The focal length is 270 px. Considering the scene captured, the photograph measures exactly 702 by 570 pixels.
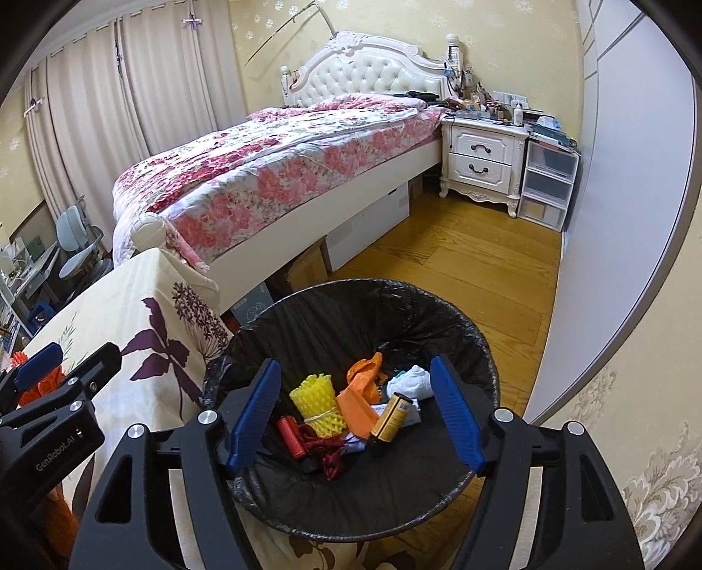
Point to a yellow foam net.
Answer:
(317,405)

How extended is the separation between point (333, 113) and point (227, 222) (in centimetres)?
100.1

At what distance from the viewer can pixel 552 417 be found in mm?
393

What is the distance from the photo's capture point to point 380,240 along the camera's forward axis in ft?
4.518

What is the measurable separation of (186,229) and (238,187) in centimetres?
18.4

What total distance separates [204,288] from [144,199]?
409 millimetres

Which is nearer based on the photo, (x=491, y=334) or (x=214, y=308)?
(x=214, y=308)

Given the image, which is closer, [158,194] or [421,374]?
[421,374]

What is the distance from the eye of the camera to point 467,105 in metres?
1.319

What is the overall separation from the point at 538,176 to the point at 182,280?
67.84 inches

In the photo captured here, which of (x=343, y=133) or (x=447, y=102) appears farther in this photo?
(x=447, y=102)

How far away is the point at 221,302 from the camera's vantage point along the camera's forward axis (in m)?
0.758

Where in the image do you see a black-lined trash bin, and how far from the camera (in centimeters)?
[351, 333], 33.3 centimeters

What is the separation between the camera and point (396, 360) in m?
0.332

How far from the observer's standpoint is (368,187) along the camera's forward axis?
1100 millimetres

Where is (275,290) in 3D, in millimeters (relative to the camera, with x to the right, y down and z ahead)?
(-312, -17, 1032)

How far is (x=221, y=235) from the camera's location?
0.667 m

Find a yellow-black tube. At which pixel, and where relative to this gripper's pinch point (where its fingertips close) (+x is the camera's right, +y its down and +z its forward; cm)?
[392, 416], offset (3.6, 8.3, 11.7)

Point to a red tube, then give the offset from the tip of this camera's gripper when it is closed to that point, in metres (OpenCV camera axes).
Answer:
(290, 433), offset (-0.070, 0.112, 0.127)

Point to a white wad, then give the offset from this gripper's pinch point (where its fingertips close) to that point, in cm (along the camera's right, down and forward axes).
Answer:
(415, 379), offset (6.5, 5.6, 15.2)

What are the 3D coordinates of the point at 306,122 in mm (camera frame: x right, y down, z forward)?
(-221, -791, 1043)

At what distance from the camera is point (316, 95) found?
205.4 cm
